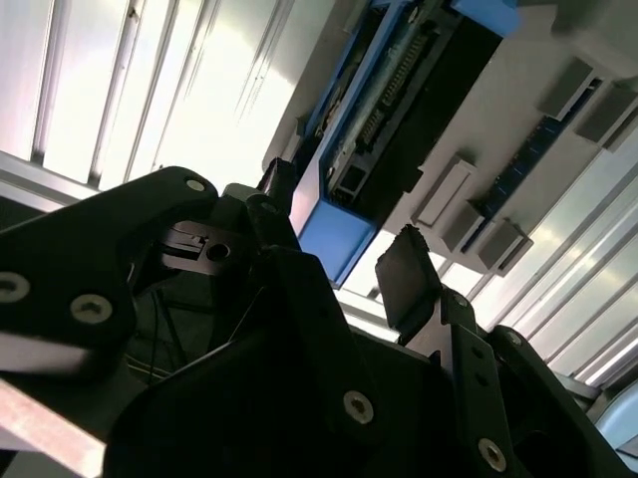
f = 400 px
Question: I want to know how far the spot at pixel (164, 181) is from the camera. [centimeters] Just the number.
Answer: 9.8

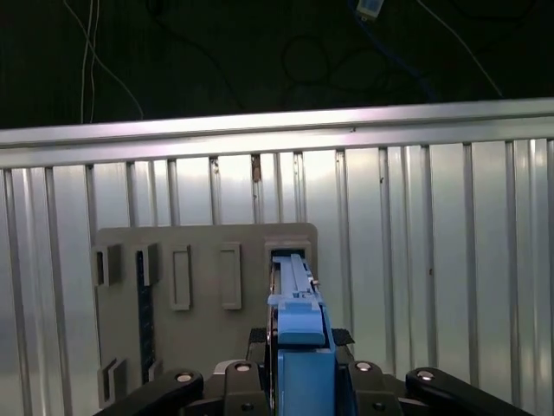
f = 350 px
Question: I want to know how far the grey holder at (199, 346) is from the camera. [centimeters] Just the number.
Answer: 32.2

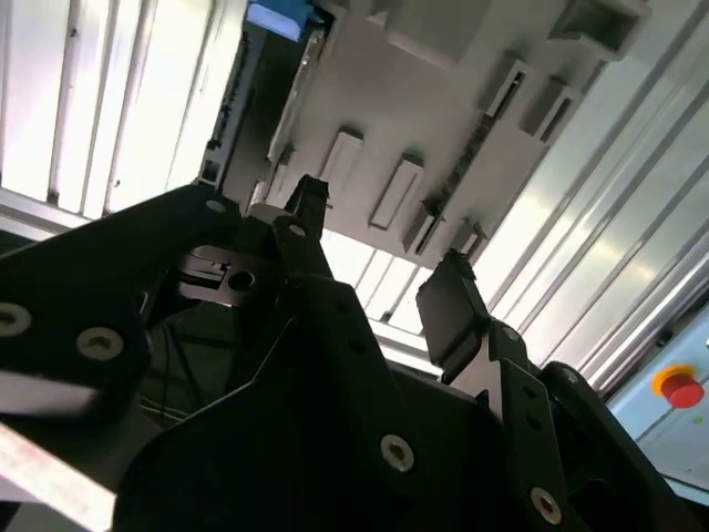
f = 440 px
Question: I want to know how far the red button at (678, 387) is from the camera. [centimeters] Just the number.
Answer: 36.9

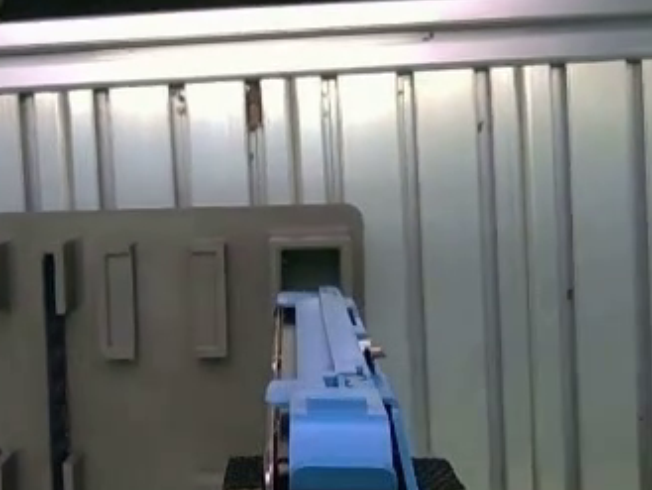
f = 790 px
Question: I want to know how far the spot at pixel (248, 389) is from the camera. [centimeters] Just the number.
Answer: 41.3

